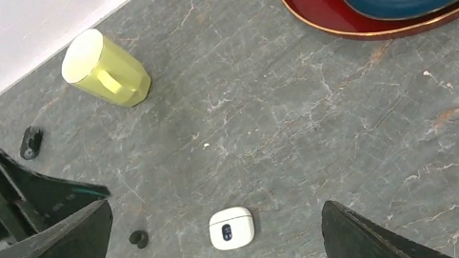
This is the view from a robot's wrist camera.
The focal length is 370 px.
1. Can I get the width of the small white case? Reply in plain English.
The small white case: about 5 centimeters.
